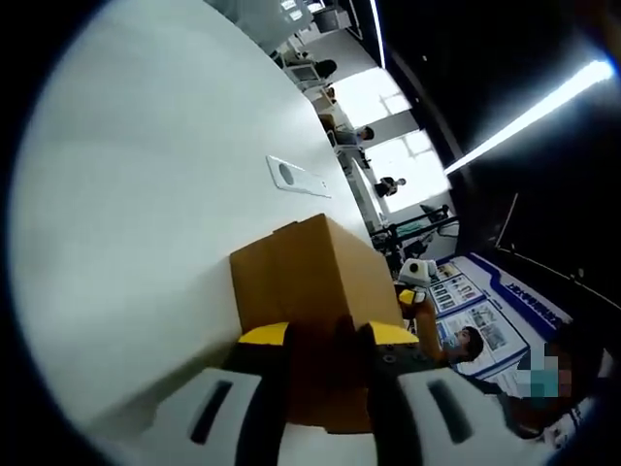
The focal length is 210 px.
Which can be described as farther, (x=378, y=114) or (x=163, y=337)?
(x=378, y=114)

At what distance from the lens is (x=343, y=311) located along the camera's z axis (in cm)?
10.4

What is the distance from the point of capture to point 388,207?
200.44 inches

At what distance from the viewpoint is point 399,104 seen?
4.487 metres

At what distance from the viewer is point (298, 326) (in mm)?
110

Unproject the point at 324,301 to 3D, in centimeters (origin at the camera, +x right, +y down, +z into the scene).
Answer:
(0.0, 3.5, 10.8)

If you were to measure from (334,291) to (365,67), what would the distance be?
6.744 metres

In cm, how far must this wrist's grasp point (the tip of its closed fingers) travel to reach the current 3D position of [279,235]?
5.8

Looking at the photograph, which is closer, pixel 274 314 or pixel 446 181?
pixel 274 314

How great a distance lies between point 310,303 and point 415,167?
5.536 meters

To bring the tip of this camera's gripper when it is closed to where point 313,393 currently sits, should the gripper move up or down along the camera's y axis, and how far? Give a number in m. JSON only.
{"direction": "down", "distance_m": 0.046}

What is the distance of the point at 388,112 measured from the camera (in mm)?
4628

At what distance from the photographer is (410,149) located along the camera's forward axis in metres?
4.696

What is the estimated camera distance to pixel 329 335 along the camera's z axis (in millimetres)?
103

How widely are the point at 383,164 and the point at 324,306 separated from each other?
5.436m

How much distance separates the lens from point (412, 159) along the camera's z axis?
15.523ft

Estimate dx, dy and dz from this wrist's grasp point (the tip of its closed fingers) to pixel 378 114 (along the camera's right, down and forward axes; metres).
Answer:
(1.477, -3.391, 4.576)

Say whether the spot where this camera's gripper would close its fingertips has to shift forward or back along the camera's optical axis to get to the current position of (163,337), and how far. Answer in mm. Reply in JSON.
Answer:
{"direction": "back", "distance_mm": 33}

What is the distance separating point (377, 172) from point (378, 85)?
2.669 meters

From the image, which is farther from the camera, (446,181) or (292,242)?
(446,181)

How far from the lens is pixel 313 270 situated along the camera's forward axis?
0.115 metres

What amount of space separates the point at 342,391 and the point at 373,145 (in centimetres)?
555.5

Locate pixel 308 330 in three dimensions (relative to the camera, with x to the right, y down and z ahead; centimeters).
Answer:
(-0.9, 5.3, 10.7)

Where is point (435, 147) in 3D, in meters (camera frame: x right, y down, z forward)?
(2.919, -2.371, 4.450)

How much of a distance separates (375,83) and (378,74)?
1.356 ft
